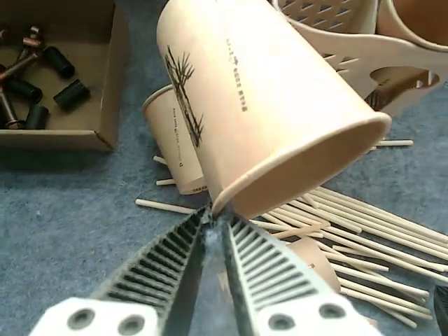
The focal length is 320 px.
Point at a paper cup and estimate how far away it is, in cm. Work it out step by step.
Location: (162, 112)
Opposite edges: (155, 92), (191, 193)
Size in the image = √((191 - 155)² + (193 - 92)²) = 107 px
Physical size ≈ 9.8 cm
Depth = focal length · physical size / size in the image = 320 · 9.8 / 107 = 29.3 cm
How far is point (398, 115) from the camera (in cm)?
35.5
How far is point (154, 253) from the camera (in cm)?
10.1
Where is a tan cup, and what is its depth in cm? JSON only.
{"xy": [277, 124], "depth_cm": 10.3}
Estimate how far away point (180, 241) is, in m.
0.111
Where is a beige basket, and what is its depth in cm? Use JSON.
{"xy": [355, 55], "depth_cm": 22.0}
